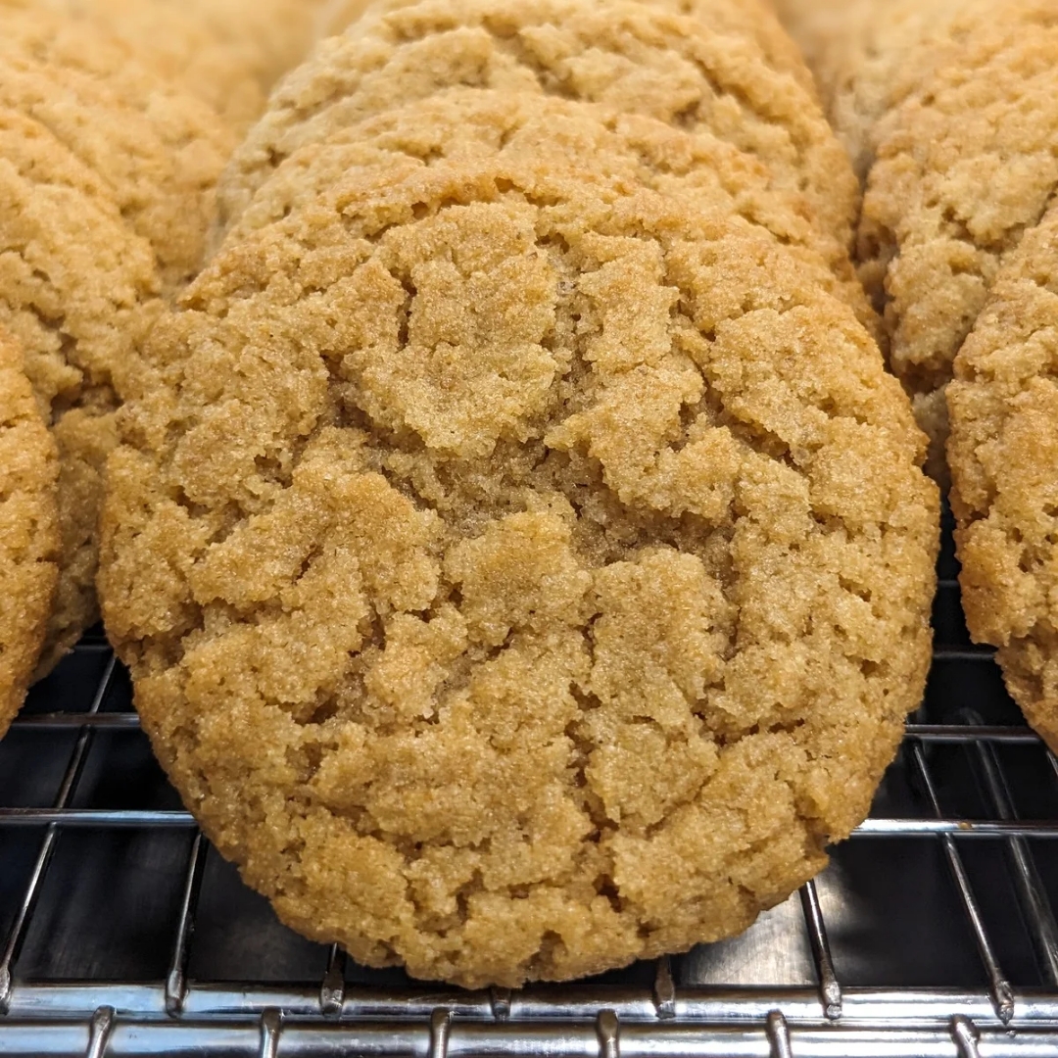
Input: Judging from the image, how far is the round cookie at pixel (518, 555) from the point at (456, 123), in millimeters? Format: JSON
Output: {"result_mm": 50}
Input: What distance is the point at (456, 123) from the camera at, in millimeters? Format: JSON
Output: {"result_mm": 159}
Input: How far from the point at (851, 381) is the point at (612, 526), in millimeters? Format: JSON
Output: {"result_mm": 27}
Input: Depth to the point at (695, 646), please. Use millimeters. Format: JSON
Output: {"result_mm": 135}
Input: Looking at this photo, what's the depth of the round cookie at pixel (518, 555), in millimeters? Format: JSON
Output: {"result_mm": 137}
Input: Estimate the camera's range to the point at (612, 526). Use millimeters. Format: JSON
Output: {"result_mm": 141}
